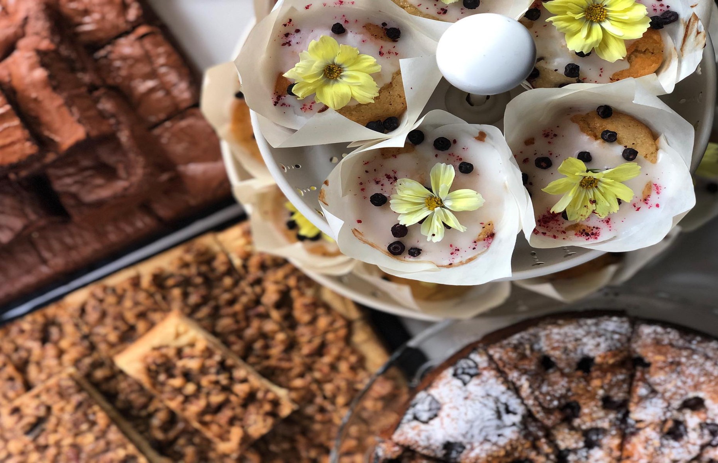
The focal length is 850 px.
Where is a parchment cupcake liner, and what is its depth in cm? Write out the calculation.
Position in the image: (414, 164)
Opposite edges: (319, 201), (530, 206)
Span in the image = sqrt((530 - 319)**2 + (206 - 201)**2) = 211 px
Actual span ~ 8.4 cm
Distance from the camera = focal length * actual span / span in the image = 850 * 8.4 / 211 = 33.8 cm
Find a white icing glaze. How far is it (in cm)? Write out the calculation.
Position in the image: (419, 171)
Opposite edges: (349, 215), (508, 173)
Span in the image = sqrt((508 - 349)**2 + (215 - 173)**2) = 164 px
Actual span ~ 6.6 cm
Distance from the camera = focal length * actual span / span in the image = 850 * 6.6 / 164 = 34.2 cm
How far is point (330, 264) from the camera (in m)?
0.474
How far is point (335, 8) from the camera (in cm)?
33.6
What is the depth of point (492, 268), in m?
0.334
